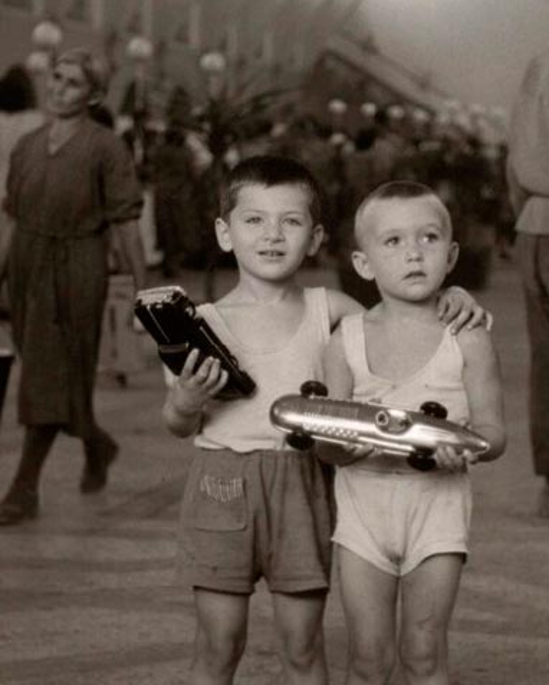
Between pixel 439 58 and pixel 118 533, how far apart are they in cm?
3618

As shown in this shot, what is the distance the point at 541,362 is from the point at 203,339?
148 inches

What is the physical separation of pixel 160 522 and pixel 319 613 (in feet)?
11.1

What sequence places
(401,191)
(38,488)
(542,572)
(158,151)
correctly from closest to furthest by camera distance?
(401,191), (542,572), (38,488), (158,151)

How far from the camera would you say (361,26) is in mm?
42548

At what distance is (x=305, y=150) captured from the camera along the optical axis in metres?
21.1

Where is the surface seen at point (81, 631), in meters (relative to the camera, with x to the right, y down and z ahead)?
(-0.45, 0.67, 5.55)

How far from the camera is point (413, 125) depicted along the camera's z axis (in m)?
28.1

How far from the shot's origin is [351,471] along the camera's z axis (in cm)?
379

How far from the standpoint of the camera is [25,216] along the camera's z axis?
7.36 metres

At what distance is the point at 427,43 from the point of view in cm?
4279

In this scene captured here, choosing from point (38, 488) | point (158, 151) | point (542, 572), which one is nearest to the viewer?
point (542, 572)

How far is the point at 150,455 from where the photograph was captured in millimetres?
8976

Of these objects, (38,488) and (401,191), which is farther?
(38,488)

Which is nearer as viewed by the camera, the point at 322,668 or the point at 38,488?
the point at 322,668

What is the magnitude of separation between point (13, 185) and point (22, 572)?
1518mm

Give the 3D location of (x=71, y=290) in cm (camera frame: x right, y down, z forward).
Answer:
(-62, -16, 735)

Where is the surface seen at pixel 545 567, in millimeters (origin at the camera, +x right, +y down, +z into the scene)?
(740, 617, 6561)

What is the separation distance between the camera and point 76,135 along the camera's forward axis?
289 inches

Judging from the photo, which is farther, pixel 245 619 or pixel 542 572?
pixel 542 572

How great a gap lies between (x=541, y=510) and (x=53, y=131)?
1919 mm

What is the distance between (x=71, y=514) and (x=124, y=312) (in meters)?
4.10

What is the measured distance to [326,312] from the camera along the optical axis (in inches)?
155
